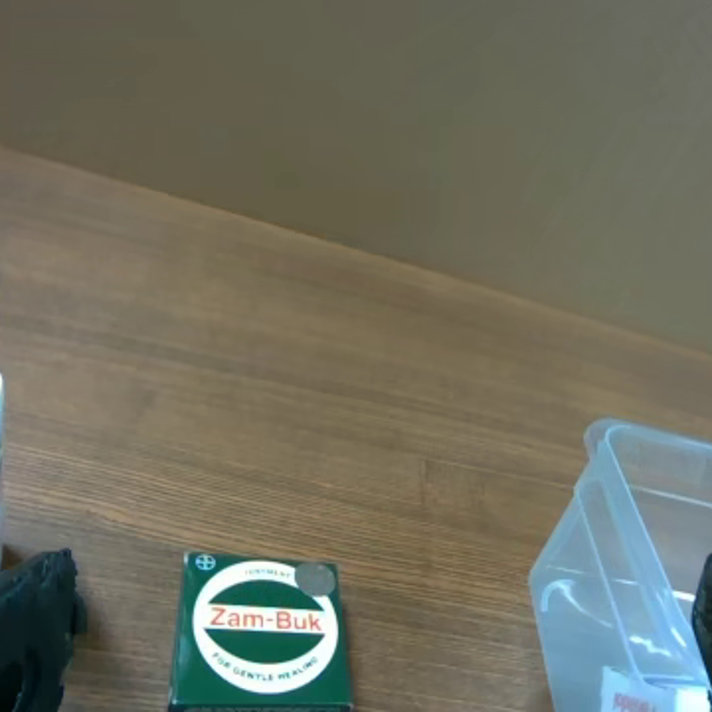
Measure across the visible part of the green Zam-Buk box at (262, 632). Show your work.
True size ~ 6.3 cm
Edge pixels: (177, 632), (345, 632)
Size in pixels = 345 - 177 = 168 px
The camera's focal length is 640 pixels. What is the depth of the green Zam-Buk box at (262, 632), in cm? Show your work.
Depth = focal length * true size / size in pixels = 640 * 6.3 / 168 = 24.0 cm
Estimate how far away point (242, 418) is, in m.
0.372
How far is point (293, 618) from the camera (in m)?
0.248
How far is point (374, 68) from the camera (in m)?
0.527
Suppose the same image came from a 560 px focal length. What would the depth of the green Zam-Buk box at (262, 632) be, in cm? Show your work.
Depth = focal length * true size / size in pixels = 560 * 6.3 / 168 = 21.0 cm
